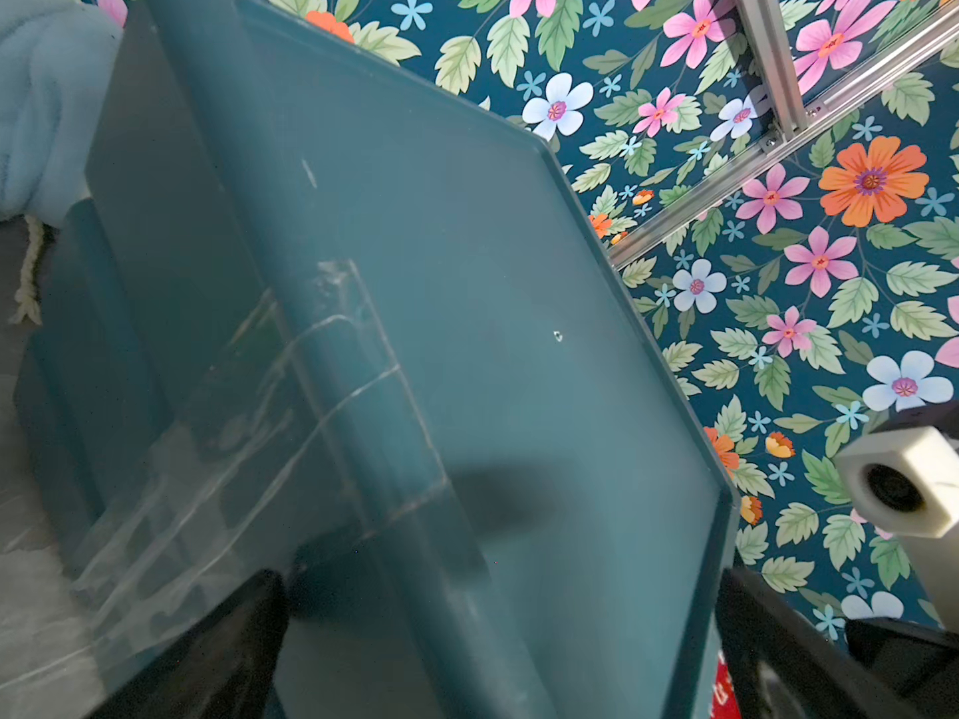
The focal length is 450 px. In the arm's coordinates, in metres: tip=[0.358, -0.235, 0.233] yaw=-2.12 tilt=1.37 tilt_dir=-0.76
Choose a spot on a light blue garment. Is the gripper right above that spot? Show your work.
Light blue garment: at (6, 51)
Going straight down, the gripper lands at: (511, 590)
Error right in the image ≈ -0.193 m
Error up in the image ≈ 0.189 m
Image right, in the arm's axes = (cos(yaw), sin(yaw)) = (cos(-2.12), sin(-2.12)) = (-0.522, -0.853)
Image up, in the arm's axes = (-sin(yaw), cos(yaw)) = (0.853, -0.522)
Move = error right · image right + error up · image up = -0.193 · (-0.522, -0.853) + 0.189 · (0.853, -0.522) = (0.262, 0.066) m
Target = tip + move = (0.358, -0.235) + (0.262, 0.066) = (0.620, -0.169) m
Length of the move = √(0.262² + 0.066²) = 0.270 m
Lined up (within 0.02 m)? 0.270 ≥ 0.02, so no
